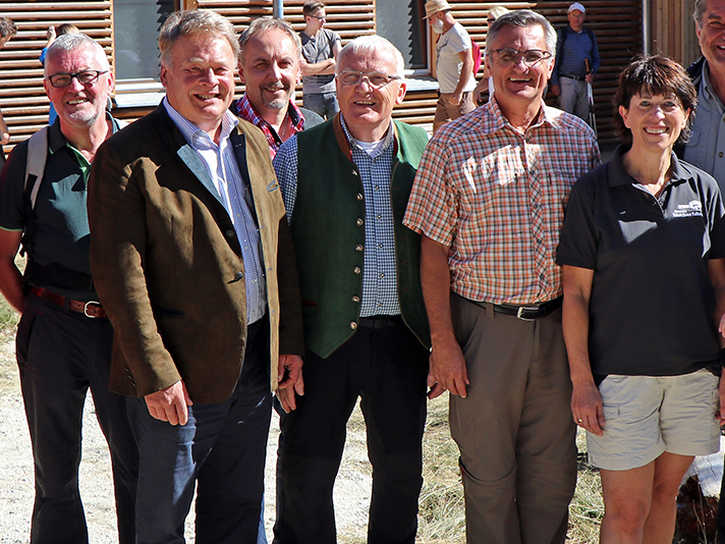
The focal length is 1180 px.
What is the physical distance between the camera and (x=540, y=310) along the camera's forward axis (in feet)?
11.5

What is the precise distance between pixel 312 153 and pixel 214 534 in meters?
1.20

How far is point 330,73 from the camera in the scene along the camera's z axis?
10.2m

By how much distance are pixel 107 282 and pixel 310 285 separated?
70 centimetres

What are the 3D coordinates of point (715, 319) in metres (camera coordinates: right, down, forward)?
(1.02, 0.14, 3.36)

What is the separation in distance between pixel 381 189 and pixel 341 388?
2.08ft

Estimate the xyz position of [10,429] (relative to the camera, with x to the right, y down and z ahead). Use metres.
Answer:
(-1.74, 0.78, 5.95)

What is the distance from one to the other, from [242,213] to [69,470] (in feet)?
3.32

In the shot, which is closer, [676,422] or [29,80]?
[676,422]

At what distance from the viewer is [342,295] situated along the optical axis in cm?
361

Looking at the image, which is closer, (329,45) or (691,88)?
(691,88)

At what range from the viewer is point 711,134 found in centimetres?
375

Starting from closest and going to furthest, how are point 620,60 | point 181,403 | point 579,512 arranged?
point 181,403
point 579,512
point 620,60

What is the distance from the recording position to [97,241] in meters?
3.22

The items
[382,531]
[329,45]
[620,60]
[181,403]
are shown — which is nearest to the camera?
[181,403]

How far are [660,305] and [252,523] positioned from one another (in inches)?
55.5

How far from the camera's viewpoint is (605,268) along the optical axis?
329 centimetres

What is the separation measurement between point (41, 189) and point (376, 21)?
34.1ft

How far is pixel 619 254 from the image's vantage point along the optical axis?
3.26m

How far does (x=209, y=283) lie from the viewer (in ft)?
10.8

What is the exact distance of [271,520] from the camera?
4809 mm

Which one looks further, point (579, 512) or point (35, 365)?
point (579, 512)

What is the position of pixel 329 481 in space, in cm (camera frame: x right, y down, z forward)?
(-10, 67, 380)
